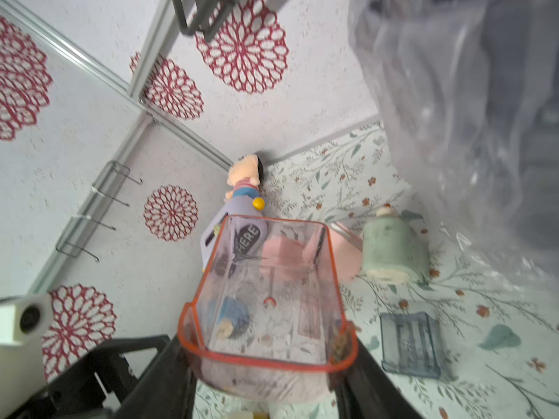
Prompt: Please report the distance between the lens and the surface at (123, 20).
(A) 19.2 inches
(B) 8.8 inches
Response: A

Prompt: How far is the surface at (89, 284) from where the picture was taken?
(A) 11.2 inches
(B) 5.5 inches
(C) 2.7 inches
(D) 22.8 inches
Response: D

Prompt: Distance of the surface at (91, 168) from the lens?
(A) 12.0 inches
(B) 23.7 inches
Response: B

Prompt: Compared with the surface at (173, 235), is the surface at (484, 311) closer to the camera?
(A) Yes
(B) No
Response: A

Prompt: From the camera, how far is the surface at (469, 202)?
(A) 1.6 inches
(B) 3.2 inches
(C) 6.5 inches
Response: C

